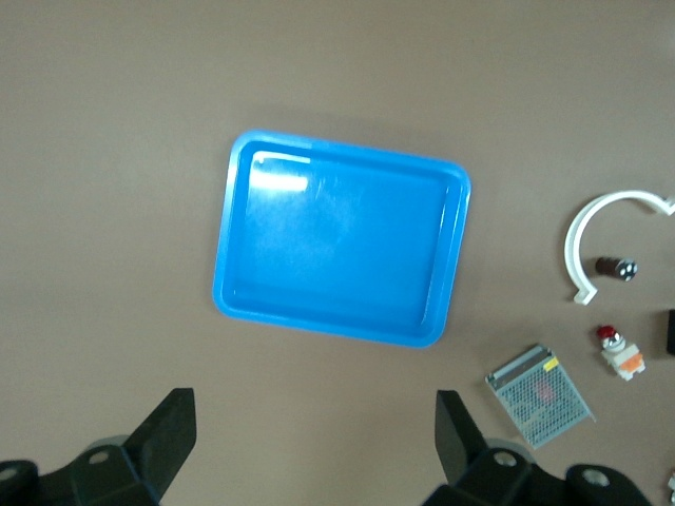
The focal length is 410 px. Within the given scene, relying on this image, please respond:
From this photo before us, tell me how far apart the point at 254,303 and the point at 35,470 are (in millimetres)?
501

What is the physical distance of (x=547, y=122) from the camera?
1.918 ft

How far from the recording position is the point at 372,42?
22.52 inches

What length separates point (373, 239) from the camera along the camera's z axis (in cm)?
60.0

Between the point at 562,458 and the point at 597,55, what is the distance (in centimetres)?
60.7

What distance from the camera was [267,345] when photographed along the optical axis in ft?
2.023

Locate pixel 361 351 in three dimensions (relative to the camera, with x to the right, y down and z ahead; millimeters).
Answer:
(31, 142, 618)

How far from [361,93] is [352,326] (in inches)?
13.11

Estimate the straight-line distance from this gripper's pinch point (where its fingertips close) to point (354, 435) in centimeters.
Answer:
51.7

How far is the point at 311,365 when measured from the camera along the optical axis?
62.0 centimetres

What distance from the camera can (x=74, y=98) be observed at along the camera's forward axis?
57.7 cm

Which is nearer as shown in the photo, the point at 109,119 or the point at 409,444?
the point at 109,119

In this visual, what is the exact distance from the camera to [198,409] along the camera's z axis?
62.7 cm

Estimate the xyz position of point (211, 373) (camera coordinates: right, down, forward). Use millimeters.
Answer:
(-197, 177, 621)

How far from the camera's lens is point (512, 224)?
0.599m

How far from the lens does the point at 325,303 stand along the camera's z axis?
0.609 m

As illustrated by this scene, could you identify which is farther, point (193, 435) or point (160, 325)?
point (160, 325)

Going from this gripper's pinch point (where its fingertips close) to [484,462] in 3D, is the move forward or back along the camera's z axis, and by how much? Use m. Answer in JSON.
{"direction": "back", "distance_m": 0.061}

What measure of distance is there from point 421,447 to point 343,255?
325 mm

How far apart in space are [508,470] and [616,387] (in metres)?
0.670

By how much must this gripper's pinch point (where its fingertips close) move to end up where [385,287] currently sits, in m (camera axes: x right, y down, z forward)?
(0.076, -0.018, 0.443)

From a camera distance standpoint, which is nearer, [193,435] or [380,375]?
[193,435]

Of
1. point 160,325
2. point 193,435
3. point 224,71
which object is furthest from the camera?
point 160,325

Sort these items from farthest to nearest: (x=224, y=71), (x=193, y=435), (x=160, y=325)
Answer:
1. (x=160, y=325)
2. (x=224, y=71)
3. (x=193, y=435)

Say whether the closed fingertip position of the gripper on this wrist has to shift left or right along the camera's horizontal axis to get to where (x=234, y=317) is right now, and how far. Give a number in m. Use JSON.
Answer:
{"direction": "left", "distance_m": 0.141}

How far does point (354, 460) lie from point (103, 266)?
48.3 cm

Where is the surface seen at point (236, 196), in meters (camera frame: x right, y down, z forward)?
(-0.146, -0.086, 0.574)
